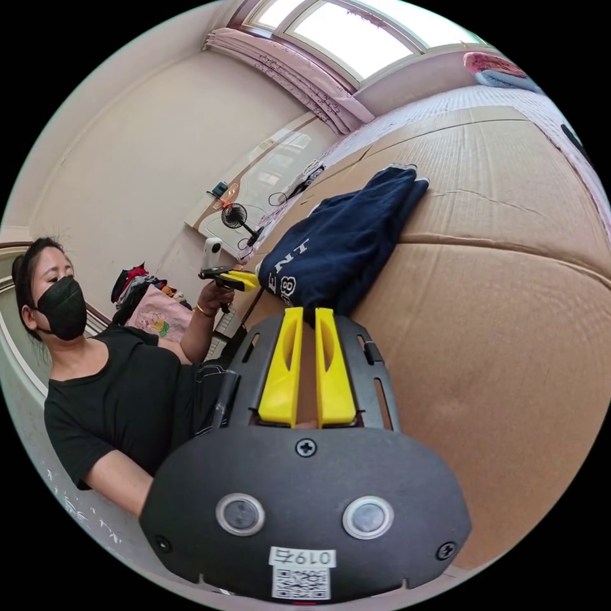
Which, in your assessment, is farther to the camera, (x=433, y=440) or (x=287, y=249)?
(x=287, y=249)

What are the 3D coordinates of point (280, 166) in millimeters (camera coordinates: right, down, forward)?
(-226, -1308, 1303)

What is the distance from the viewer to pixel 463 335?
100 millimetres

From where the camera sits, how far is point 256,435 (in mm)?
46

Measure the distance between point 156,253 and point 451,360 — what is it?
1.730m

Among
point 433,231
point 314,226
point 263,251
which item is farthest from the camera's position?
point 263,251

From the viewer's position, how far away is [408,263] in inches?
6.57

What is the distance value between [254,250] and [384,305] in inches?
37.03

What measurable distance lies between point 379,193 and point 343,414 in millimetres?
257

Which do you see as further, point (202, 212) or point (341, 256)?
point (202, 212)

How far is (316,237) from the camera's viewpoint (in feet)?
0.844

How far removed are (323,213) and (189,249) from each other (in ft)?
4.521

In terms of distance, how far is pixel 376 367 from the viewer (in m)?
0.076

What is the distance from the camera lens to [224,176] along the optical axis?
1.160m

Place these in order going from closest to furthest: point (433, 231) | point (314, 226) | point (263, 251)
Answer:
point (433, 231) → point (314, 226) → point (263, 251)

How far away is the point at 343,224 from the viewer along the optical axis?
0.228m

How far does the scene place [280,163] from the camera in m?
1.300

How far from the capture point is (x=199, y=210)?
1134 mm

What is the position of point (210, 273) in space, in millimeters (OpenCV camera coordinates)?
(-228, -88, 390)

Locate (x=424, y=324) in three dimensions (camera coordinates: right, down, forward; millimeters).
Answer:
(100, 11, 129)

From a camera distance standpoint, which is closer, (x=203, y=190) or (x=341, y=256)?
(x=341, y=256)

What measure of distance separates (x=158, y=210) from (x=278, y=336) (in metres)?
1.718

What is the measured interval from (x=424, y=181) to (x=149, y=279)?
5.010 feet
